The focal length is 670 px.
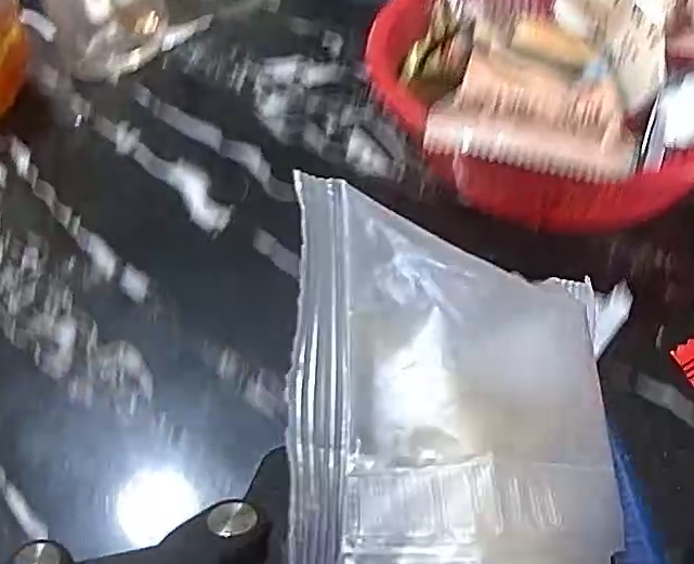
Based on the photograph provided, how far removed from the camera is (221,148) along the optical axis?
1.074 feet

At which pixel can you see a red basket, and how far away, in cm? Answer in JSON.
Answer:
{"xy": [566, 184], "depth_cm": 22.4}

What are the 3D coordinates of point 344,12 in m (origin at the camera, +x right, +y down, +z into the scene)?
(-0.006, -0.173, 0.407)

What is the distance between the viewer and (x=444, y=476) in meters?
0.096

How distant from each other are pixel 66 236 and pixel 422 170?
173 millimetres

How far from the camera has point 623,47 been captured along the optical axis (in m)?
0.260

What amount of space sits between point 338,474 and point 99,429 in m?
0.170

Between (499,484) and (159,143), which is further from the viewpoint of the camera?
(159,143)

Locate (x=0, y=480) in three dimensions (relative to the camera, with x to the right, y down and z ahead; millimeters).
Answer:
(-135, 76, 222)

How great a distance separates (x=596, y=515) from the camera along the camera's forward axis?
9.4cm

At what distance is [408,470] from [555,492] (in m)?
0.024

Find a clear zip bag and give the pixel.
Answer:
[446, 466]

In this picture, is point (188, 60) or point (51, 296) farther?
point (188, 60)

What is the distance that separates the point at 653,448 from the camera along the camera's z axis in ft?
0.690

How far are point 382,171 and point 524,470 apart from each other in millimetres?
224

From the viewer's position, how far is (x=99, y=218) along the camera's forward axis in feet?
0.994

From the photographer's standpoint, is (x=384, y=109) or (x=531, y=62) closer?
(x=531, y=62)

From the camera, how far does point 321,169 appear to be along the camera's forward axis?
1.019ft

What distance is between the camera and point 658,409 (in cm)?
21.9
